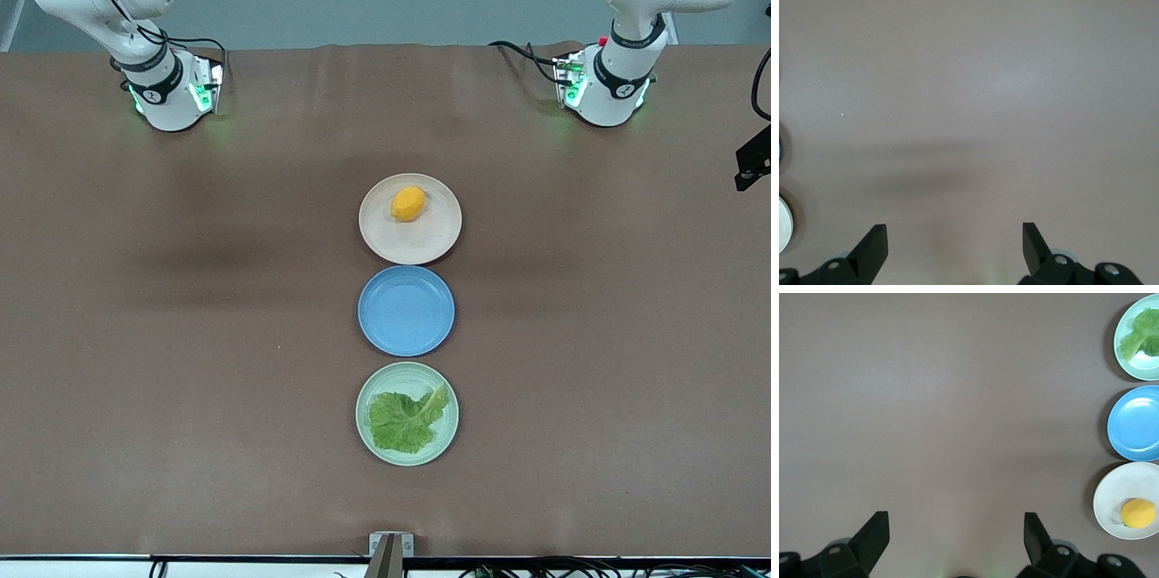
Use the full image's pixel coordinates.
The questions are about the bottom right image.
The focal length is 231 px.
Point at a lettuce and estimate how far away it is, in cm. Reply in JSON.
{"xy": [1142, 335], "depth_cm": 55.7}
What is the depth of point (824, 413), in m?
0.64
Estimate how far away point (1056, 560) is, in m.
0.10
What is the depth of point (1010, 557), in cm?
69.5
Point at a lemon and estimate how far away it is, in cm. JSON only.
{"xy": [1138, 513], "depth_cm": 60.4}
